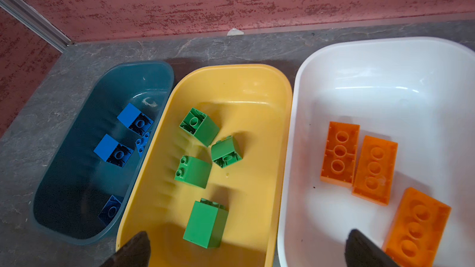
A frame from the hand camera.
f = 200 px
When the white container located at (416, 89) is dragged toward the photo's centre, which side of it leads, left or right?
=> Left
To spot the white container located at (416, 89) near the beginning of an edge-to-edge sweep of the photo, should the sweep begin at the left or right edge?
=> Right
